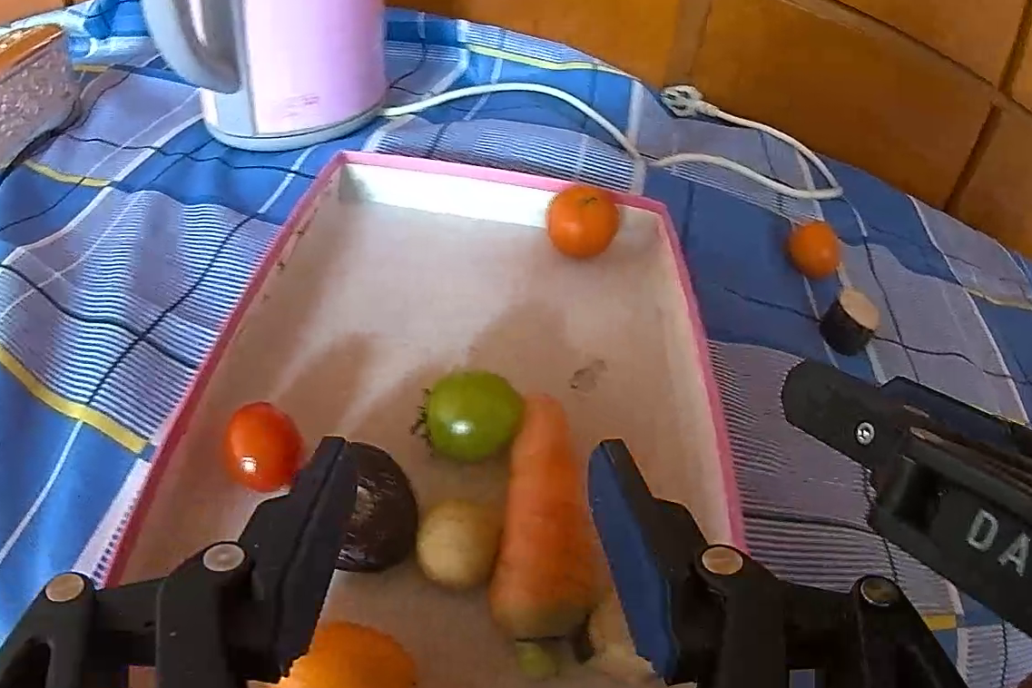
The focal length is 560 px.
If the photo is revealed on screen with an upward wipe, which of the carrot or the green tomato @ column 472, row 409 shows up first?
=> the carrot
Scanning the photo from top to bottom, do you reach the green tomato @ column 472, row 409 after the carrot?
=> no
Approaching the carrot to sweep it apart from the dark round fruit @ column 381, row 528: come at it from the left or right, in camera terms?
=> left
